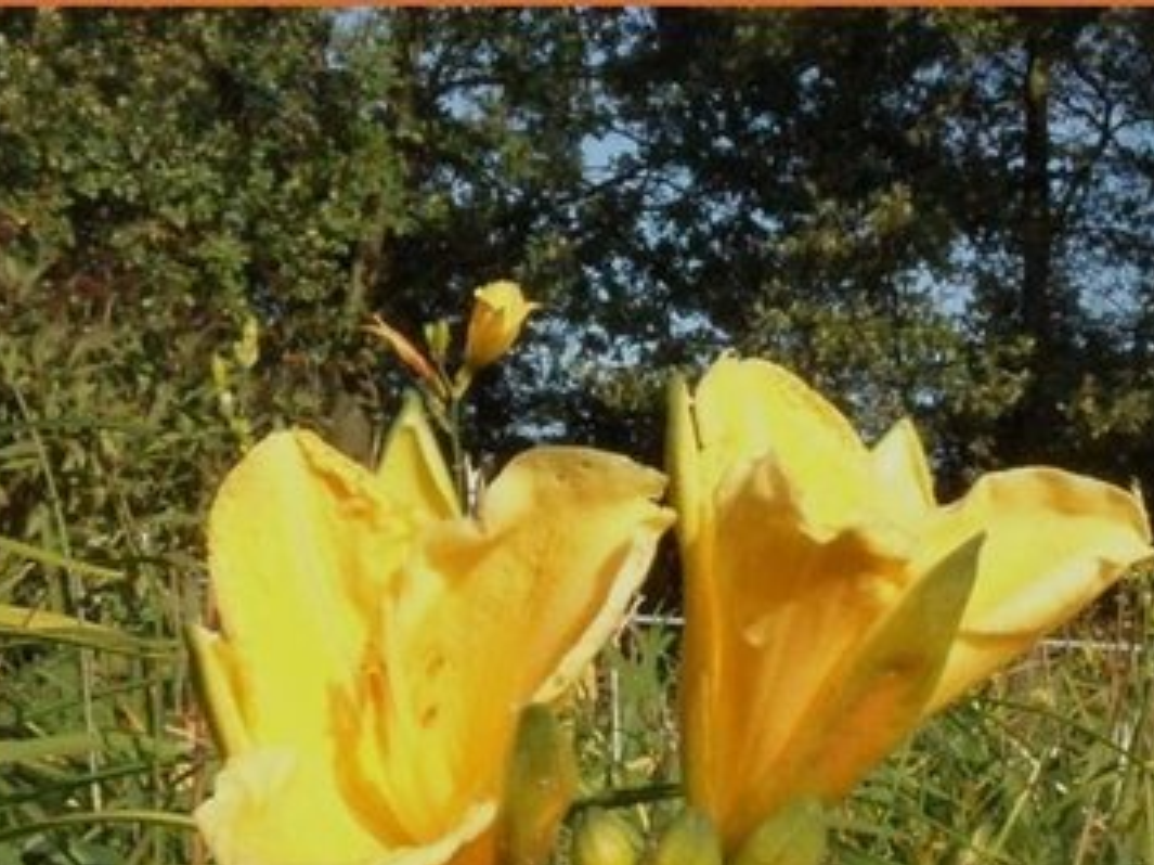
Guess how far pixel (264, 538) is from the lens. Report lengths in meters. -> 0.40 meters from the camera.
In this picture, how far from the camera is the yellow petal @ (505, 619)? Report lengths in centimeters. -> Roughly 39 centimeters.
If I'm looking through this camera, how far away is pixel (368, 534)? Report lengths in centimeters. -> 40 centimeters from the camera.
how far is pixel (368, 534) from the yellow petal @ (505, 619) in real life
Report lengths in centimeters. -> Just about 3 centimeters.
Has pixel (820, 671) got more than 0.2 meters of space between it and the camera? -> yes
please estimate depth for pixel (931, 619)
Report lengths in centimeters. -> 38 centimeters, roughly.
